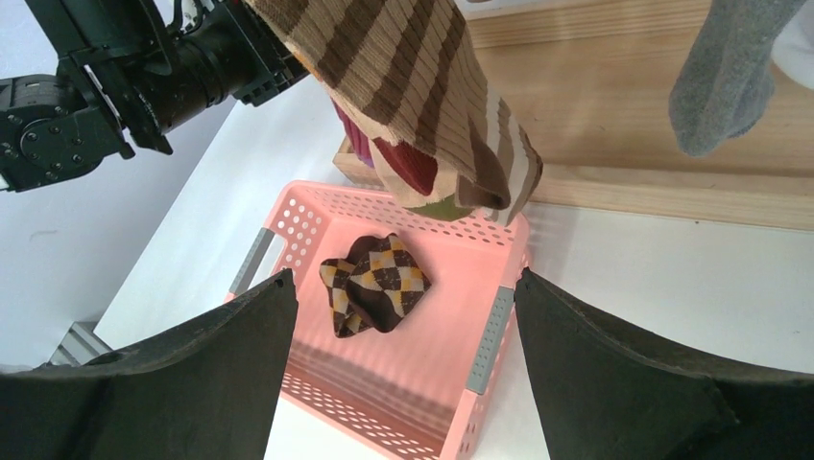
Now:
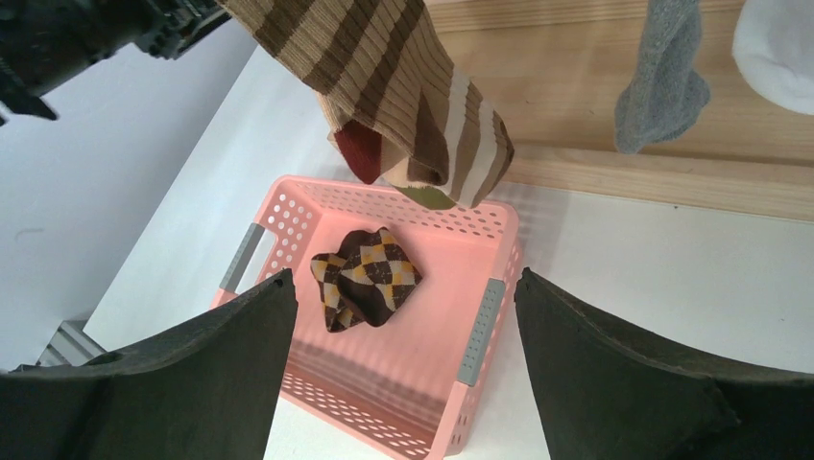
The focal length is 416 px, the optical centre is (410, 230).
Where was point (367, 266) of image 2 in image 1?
[376, 272]
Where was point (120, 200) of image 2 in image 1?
[132, 203]
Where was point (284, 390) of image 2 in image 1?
[292, 395]
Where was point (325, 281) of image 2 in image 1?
[334, 286]
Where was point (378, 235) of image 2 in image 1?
[387, 241]
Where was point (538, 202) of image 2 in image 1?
[548, 210]
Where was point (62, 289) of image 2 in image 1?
[74, 291]
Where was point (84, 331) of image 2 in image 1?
[95, 332]
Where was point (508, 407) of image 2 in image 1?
[517, 416]
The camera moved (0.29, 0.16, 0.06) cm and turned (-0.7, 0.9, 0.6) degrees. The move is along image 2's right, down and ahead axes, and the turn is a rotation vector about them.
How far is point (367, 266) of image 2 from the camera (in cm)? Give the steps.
Match in image 1: (376, 272)
Lens distortion: small
With the camera's turn undone = (376, 272) rotated by (0.7, -0.9, -0.6) degrees = (370, 267)
Shift in x = 370 - 367 = 3 px, too small to triangulate
Estimated depth: about 42.5 cm
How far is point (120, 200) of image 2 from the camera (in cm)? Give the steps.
Match in image 1: (132, 203)
Lens distortion: small
With the camera's turn undone = (132, 203) rotated by (0.7, -0.9, -0.6) degrees = (122, 201)
Shift in x = 122 - 120 = 2 px, too small to triangulate
Estimated depth: about 73.8 cm
